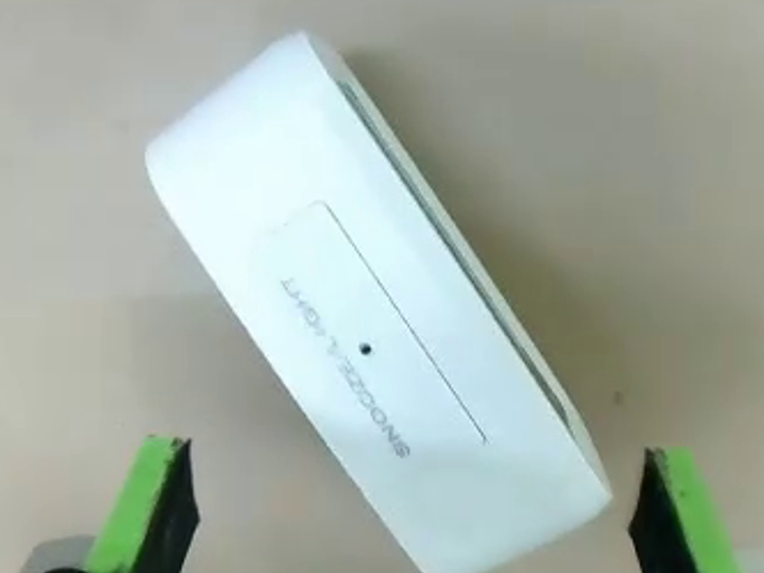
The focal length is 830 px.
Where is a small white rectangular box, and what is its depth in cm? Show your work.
Location: (364, 339)
Endpoints: (221, 87), (533, 549)
Size in the image = sqrt((533 - 221)**2 + (549 - 87)**2) = 557 px
Physical size ~ 13.0 cm
Distance = focal length * physical size / size in the image = 830 * 13.0 / 557 = 19.4 cm
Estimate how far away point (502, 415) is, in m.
0.18
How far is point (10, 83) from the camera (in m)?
0.25
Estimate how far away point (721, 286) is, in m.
0.24
